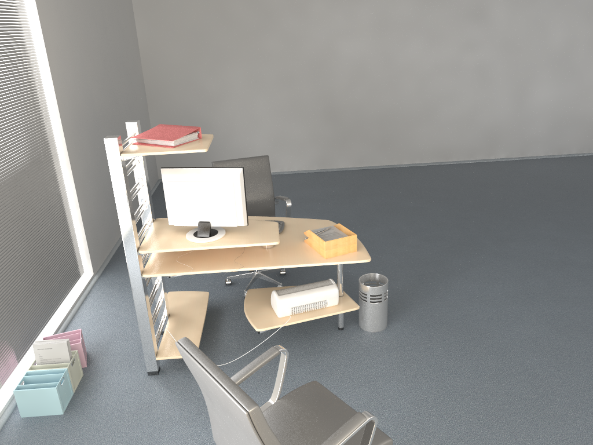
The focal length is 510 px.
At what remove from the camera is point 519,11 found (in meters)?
7.01

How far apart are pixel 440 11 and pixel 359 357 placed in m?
5.37

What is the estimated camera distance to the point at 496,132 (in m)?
7.61

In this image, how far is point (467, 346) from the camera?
348 cm

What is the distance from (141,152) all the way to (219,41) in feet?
15.0

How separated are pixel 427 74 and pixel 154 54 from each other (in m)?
3.77

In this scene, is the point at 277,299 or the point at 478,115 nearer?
the point at 277,299

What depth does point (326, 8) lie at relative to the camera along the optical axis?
22.5 ft

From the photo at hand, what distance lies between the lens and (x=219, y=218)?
10.3ft

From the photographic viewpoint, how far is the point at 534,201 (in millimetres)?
6029

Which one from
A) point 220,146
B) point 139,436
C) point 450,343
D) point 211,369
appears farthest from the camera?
point 220,146

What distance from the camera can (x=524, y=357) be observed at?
3349mm

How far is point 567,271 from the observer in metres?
4.41

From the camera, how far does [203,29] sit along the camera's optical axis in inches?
270

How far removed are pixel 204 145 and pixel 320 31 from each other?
183 inches

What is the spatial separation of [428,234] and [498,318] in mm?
1615

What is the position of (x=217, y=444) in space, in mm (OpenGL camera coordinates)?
(-322, -903, -2094)

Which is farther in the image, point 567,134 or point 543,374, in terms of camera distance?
point 567,134

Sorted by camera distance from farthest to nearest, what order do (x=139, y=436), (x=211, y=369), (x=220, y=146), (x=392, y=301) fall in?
(x=220, y=146) > (x=392, y=301) > (x=139, y=436) > (x=211, y=369)

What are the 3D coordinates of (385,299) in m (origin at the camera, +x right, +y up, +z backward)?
(0.65, -0.56, -3.75)

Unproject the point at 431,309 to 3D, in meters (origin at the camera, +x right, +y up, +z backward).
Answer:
(1.03, -0.67, -3.94)

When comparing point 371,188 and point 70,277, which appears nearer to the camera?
point 70,277

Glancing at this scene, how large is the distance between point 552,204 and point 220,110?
14.6 feet
